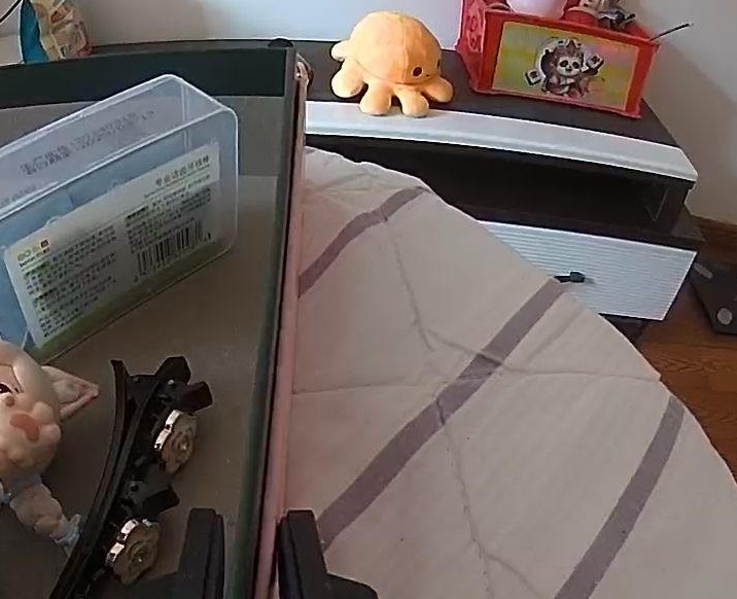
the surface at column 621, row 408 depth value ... 18.1 centimetres.
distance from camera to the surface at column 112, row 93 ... 21.8 centimetres.
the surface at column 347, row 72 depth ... 97.0 centimetres.
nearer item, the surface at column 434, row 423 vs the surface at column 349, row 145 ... The surface at column 434, row 423.
